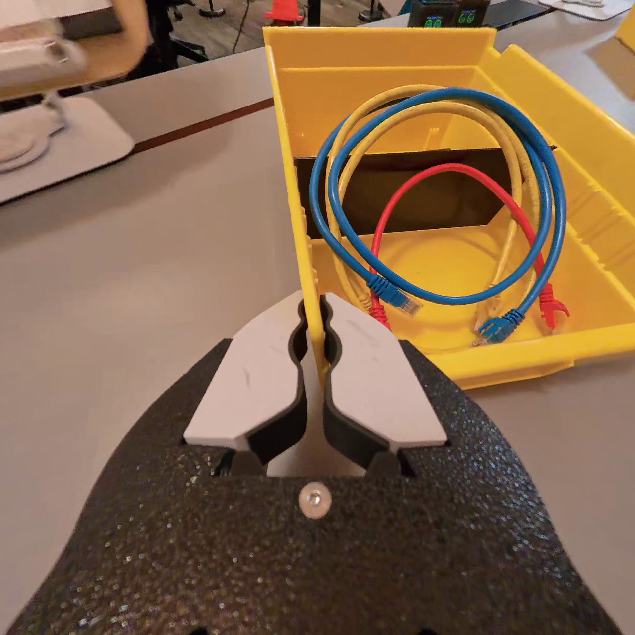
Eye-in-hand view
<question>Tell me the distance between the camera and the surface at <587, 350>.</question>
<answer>140 millimetres</answer>
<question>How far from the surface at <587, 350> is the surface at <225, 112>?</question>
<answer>447 millimetres</answer>
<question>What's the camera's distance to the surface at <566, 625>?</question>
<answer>36 millimetres</answer>
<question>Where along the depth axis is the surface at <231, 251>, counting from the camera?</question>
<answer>242 millimetres</answer>
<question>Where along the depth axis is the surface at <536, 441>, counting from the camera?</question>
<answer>173 millimetres</answer>
